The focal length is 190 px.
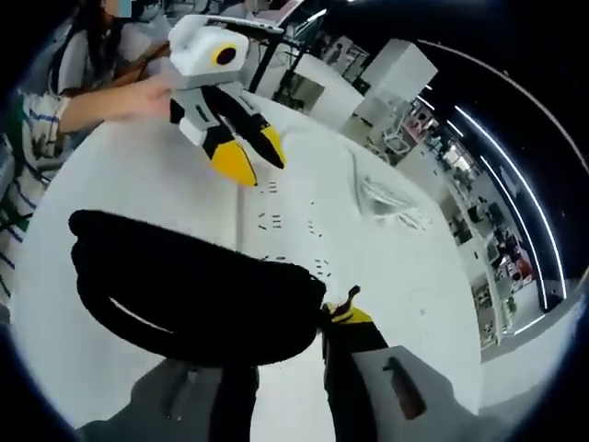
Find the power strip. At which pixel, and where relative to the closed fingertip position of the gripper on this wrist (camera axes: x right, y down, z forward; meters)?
(290, 226), offset (-0.014, -0.050, 0.106)

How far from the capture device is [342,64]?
3.605m

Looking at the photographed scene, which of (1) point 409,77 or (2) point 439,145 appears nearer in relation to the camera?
(1) point 409,77

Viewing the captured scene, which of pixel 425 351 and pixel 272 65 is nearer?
pixel 425 351

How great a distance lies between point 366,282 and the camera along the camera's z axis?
0.252 m

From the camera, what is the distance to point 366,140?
297.6 centimetres

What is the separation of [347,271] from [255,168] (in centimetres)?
18.6

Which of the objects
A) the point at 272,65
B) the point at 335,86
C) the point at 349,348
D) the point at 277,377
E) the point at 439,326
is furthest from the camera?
the point at 335,86

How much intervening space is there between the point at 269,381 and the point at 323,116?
1.984m

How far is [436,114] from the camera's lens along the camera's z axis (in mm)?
3410

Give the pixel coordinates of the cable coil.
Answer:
(198,295)

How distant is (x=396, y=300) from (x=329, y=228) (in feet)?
0.538

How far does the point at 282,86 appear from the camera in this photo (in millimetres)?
1366

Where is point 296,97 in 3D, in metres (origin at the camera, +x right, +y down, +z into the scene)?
(0.040, -1.182, 1.589)

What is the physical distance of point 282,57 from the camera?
1.158 meters

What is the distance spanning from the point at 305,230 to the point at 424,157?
264.7cm

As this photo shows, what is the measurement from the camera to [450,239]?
25.13 inches

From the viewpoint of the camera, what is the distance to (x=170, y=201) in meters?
0.176

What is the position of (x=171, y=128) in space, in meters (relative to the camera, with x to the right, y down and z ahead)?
(-0.180, -0.138, 0.226)
